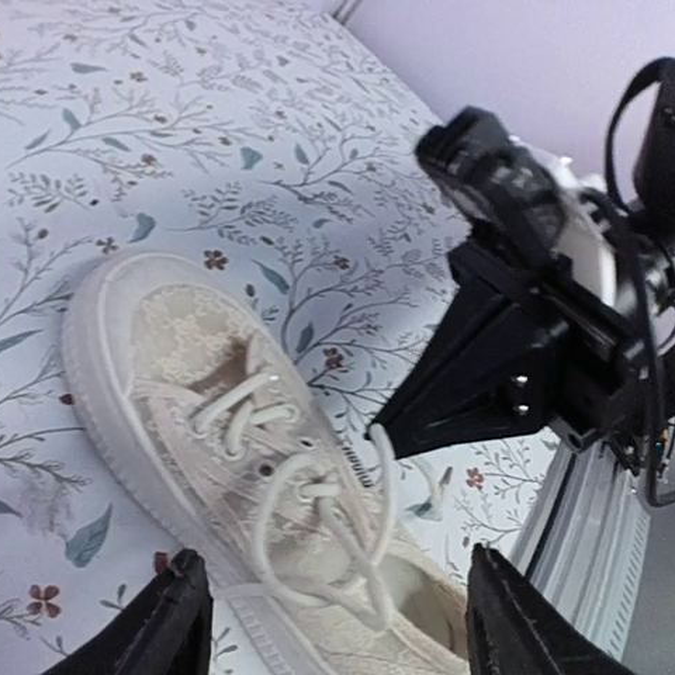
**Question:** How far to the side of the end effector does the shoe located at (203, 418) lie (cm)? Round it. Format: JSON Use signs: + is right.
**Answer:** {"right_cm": -5}

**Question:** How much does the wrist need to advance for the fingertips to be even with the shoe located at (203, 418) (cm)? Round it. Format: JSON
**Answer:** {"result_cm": 8}

